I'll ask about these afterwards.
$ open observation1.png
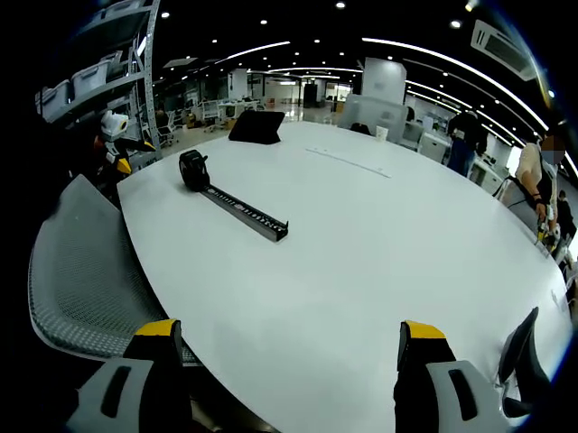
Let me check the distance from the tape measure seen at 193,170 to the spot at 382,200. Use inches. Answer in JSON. {"answer_in": 16.1}
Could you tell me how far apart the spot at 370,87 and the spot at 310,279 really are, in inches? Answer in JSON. {"answer_in": 194.4}
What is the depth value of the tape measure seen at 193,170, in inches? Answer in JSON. {"answer_in": 14.3}
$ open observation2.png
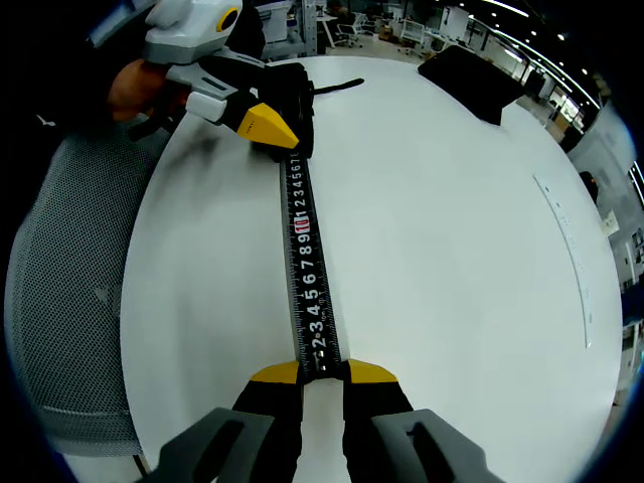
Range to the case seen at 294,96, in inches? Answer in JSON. {"answer_in": 5.7}
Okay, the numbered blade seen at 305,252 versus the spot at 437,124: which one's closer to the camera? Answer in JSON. {"answer": "numbered blade seen at 305,252"}
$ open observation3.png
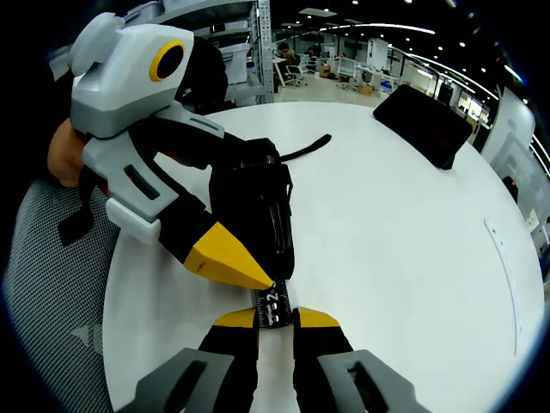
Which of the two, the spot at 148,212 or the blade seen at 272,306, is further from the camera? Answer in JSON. {"answer": "blade seen at 272,306"}
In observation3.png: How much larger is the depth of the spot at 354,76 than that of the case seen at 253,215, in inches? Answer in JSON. {"answer_in": 104.2}
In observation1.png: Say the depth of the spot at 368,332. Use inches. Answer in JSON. {"answer_in": 6.9}
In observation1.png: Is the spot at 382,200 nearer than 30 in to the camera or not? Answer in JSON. {"answer": true}
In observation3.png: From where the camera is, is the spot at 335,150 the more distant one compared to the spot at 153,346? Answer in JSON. {"answer": true}
